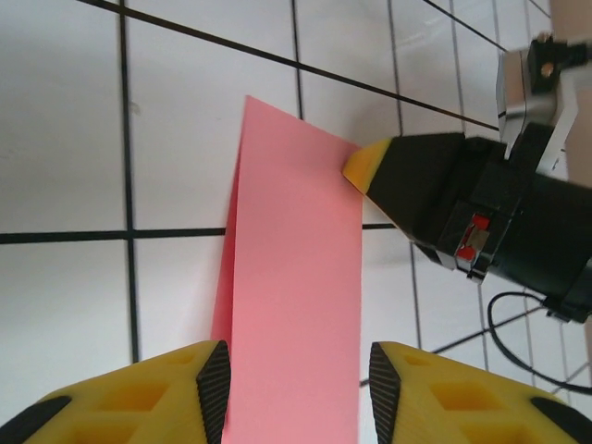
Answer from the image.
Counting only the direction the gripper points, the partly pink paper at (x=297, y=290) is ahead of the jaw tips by 0.100 m.
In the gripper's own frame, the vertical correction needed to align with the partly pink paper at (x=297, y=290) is 0.054 m down.
